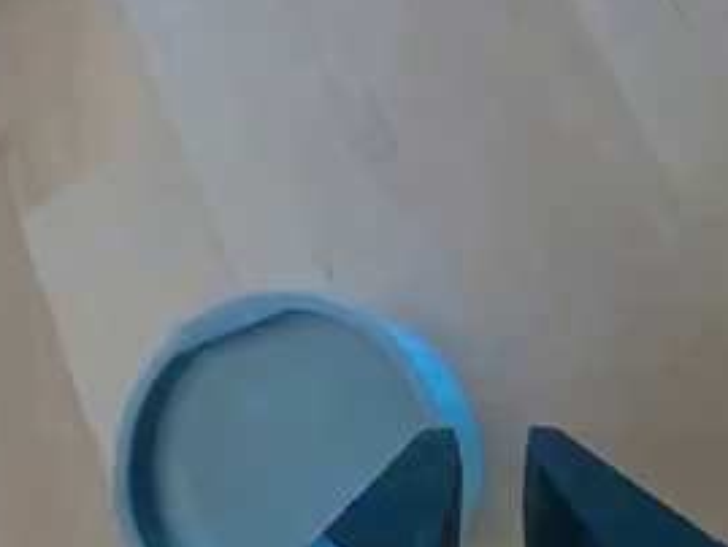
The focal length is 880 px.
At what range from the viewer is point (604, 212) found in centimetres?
17.5

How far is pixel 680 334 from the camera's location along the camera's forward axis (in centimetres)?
16.7

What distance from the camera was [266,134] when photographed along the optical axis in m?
0.203

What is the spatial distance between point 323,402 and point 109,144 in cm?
9.8

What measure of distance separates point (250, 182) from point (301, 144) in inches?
0.59

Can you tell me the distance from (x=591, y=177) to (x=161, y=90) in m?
0.105

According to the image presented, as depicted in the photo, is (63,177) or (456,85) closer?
(456,85)

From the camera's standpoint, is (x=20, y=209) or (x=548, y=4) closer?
(x=548, y=4)

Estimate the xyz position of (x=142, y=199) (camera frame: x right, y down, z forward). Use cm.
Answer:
(-5.3, -1.8, 21.2)

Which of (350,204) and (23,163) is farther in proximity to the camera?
(23,163)

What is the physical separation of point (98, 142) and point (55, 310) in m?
0.042

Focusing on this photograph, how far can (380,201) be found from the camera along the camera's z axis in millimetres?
191

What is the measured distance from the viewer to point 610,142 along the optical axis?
0.176 meters

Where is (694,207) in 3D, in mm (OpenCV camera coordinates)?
(65, -13, 169)

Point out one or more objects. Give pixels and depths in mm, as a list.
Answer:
- lone can (277, 461): 158 mm

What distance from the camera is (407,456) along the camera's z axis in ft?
0.309

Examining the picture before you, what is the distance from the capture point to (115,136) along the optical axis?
217 millimetres

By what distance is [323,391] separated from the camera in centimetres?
15.7
